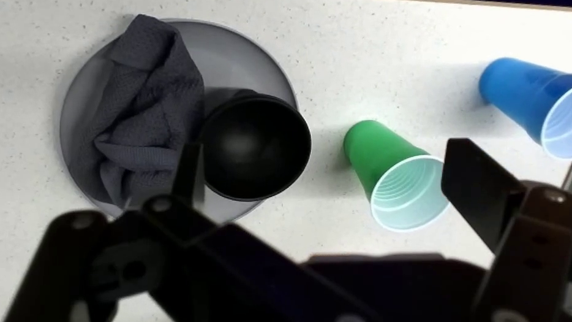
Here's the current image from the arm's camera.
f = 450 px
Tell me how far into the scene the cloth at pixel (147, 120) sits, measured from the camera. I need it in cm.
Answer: About 44.4 centimetres.
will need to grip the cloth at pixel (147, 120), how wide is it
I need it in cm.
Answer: About 9.7 centimetres.
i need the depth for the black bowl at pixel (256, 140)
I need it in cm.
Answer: About 49.8 centimetres.
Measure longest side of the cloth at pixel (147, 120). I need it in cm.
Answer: About 19.6 centimetres.
